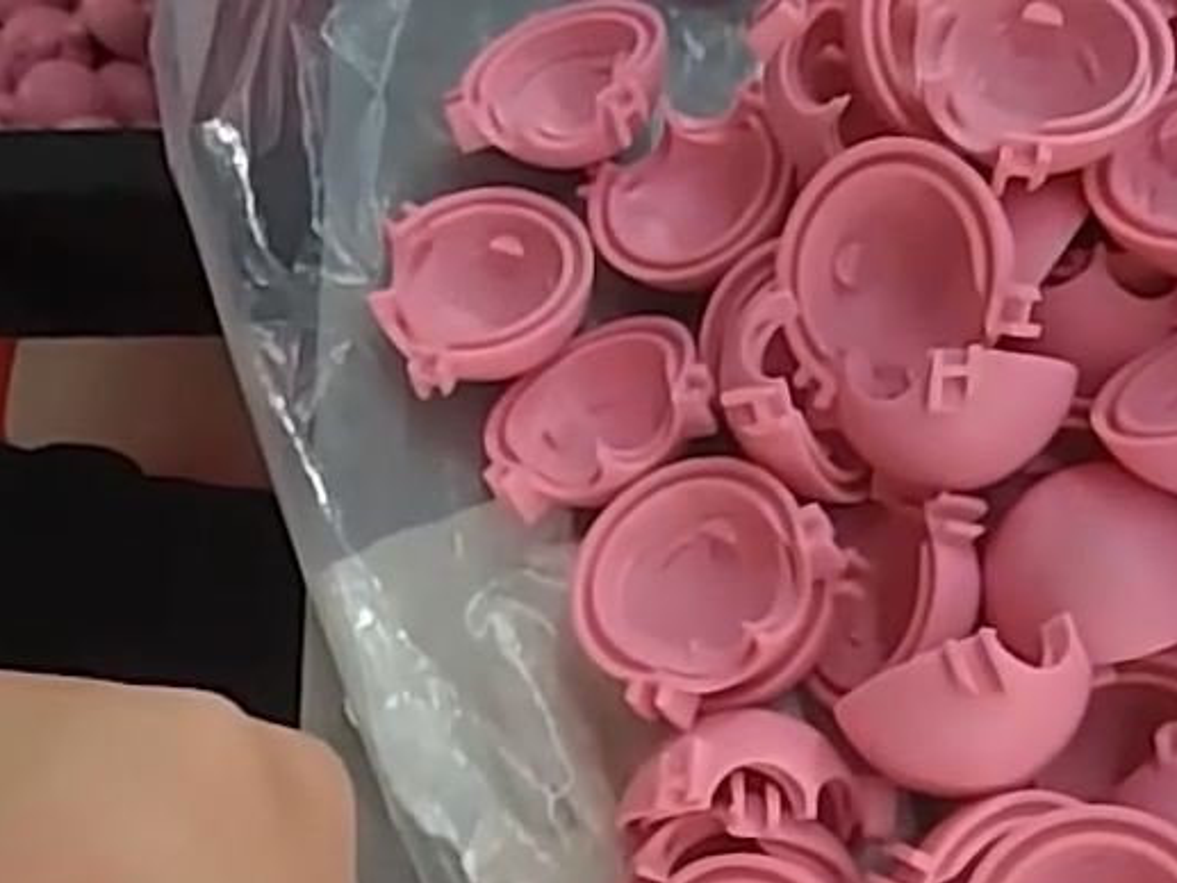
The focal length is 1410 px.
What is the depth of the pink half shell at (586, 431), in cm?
18.5
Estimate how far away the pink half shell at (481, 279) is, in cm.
19.0
